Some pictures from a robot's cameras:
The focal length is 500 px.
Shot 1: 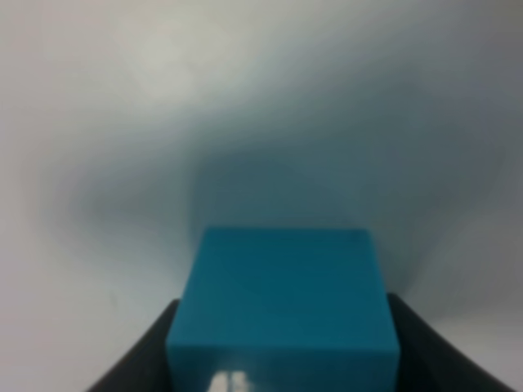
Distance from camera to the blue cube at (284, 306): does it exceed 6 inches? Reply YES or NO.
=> NO
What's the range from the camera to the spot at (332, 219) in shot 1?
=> Roughly 4.8 inches from the viewpoint.
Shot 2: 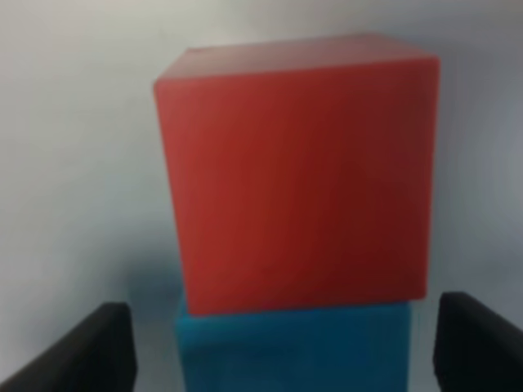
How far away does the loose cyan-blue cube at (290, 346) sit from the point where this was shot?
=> Depth: 3.4 inches.
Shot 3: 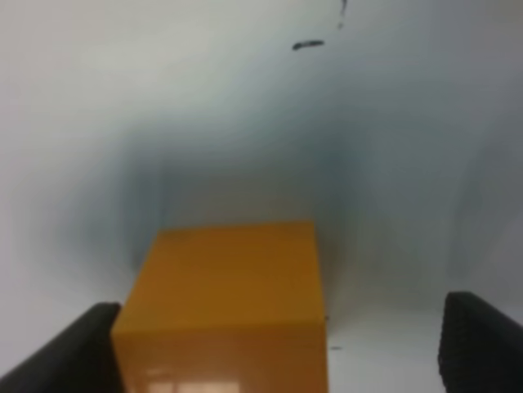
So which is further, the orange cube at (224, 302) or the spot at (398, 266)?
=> The spot at (398, 266) is deeper.
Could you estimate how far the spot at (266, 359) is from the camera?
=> Depth: 3.7 inches.
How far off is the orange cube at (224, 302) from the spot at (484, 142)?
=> Roughly 2.9 inches in a straight line.
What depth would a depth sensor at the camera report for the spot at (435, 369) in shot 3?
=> 5.8 inches, roughly.
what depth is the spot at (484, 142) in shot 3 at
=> It's about 4.7 inches away.
